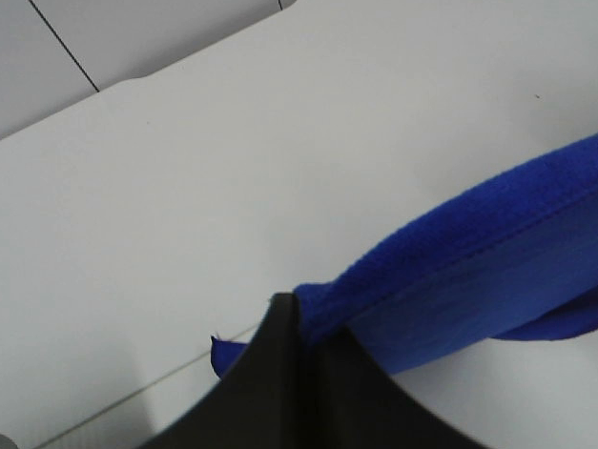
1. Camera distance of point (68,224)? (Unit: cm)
About 73.6 centimeters.
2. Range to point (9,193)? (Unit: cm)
About 80.6 centimeters.
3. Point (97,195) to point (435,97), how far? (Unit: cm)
About 55.2 centimeters.
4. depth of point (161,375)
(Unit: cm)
About 56.9 centimeters.
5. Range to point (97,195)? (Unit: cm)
About 75.7 centimeters.
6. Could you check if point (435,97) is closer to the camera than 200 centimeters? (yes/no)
Yes.
